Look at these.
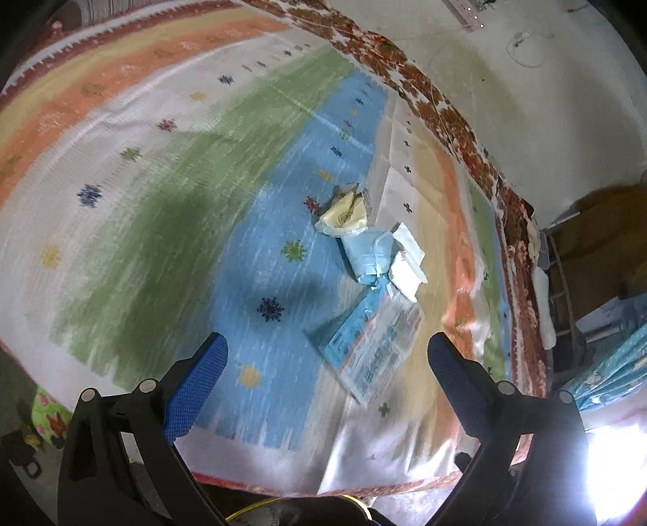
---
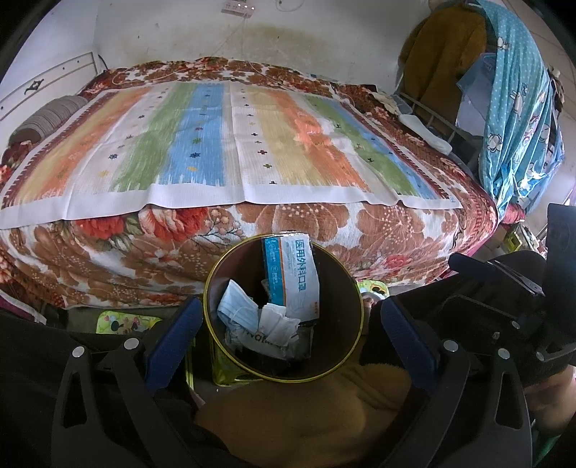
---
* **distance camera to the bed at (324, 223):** 39.7 centimeters
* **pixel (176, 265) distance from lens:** 37.0 centimeters
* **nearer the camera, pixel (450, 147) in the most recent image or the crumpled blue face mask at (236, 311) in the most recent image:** The crumpled blue face mask at (236, 311) in the most recent image
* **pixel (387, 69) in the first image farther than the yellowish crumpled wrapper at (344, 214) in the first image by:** 41.4 centimeters
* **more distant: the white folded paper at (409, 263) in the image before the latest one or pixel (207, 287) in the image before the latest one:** The white folded paper at (409, 263) in the image before the latest one
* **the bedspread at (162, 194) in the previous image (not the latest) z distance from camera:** 17.0 centimeters
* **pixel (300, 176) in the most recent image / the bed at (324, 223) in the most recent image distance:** 10.5 centimeters
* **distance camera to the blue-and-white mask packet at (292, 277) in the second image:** 38.3 centimeters
